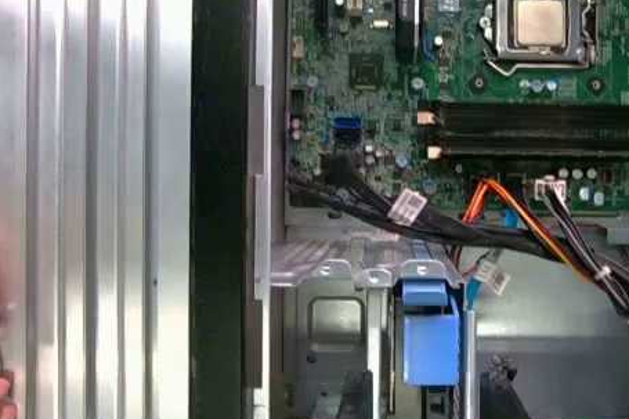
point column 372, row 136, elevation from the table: 2 cm
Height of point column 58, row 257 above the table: 0 cm
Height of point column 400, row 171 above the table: 2 cm
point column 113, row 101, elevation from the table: 0 cm
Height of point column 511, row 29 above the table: 2 cm
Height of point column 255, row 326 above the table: 17 cm
